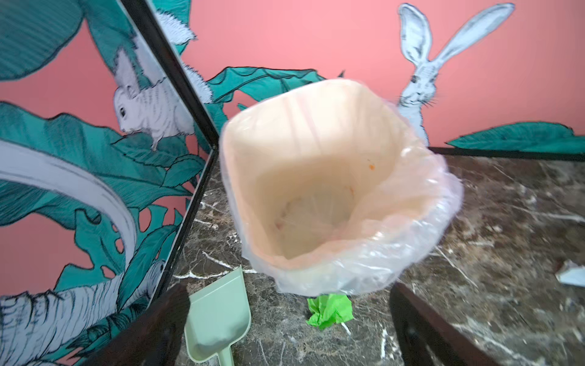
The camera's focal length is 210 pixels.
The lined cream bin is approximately 211 millimetres in width.
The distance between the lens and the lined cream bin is 495 millimetres.
